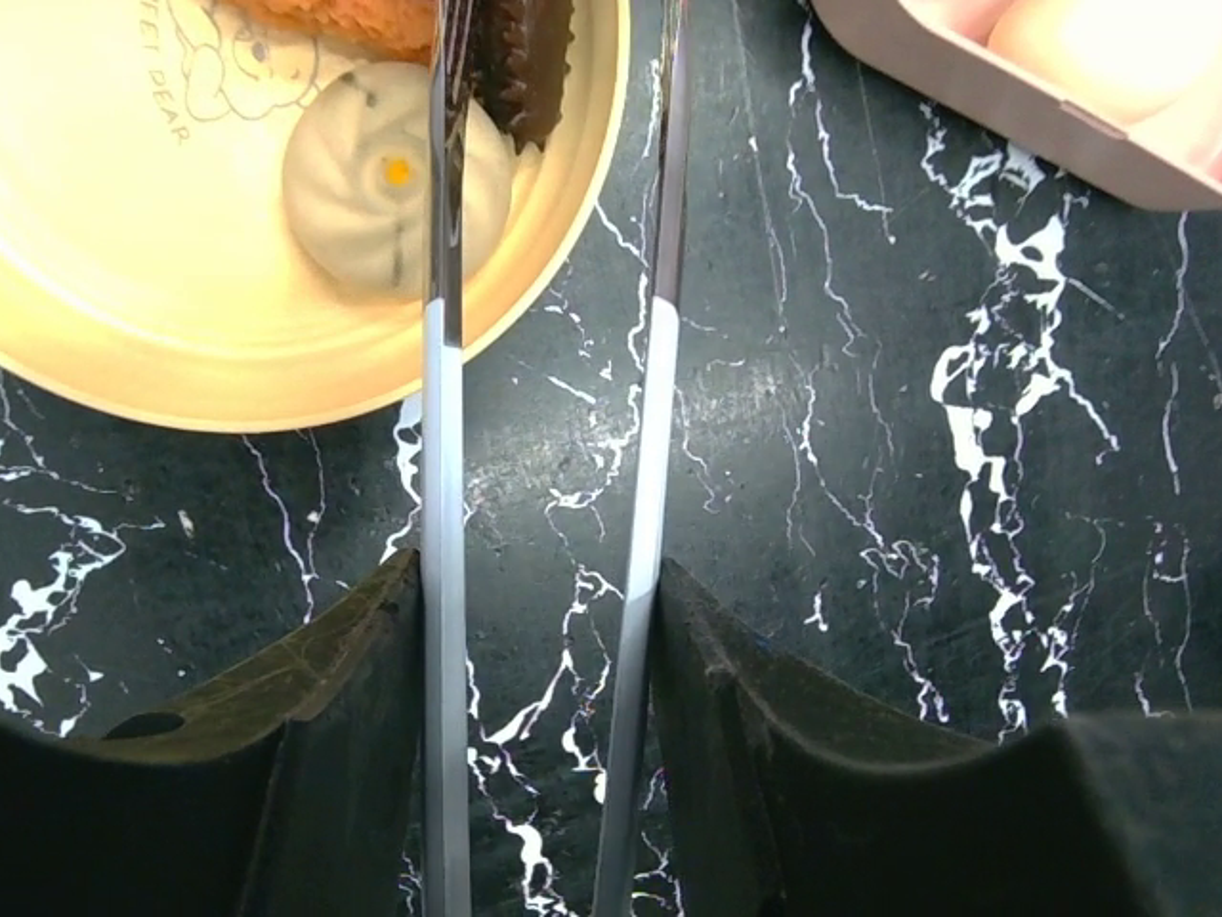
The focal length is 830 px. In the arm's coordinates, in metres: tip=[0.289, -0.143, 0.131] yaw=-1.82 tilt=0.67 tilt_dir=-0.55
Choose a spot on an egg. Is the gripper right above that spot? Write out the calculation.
Egg: pixel (1123, 52)
Going straight down, the gripper lands at: (456, 438)
Error right in the image ≈ 0.179 m
Error up in the image ≈ 0.111 m
Image right, in the arm's axes = (cos(yaw), sin(yaw)) = (cos(-1.82), sin(-1.82)) = (-0.247, -0.969)
Image up, in the arm's axes = (-sin(yaw), cos(yaw)) = (0.969, -0.247)
Move = error right × image right + error up × image up = 0.179 × (-0.247, -0.969) + 0.111 × (0.969, -0.247) = (0.063, -0.201) m
Target = tip + move = (0.289, -0.143) + (0.063, -0.201) = (0.352, -0.344) m
Length of the move = √(0.063² + (-0.201)²) = 0.211 m
Lined up (within 0.02 m)? 0.211 ≥ 0.02, so no
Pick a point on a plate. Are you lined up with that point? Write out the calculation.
Plate: pixel (39, 138)
Going straight down, the gripper lands at: (456, 438)
Error right in the image ≈ -0.107 m
Error up in the image ≈ 0.083 m
Image right, in the arm's axes = (cos(yaw), sin(yaw)) = (cos(-1.82), sin(-1.82)) = (-0.247, -0.969)
Image up, in the arm's axes = (-sin(yaw), cos(yaw)) = (0.969, -0.247)
Move = error right × image right + error up × image up = -0.107 × (-0.247, -0.969) + 0.083 × (0.969, -0.247) = (0.107, 0.083) m
Target = tip + move = (0.289, -0.143) + (0.107, 0.083) = (0.396, -0.060) m
Length of the move = √(0.107² + 0.083²) = 0.135 m
Lined up (within 0.02 m)? 0.135 ≥ 0.02, so no
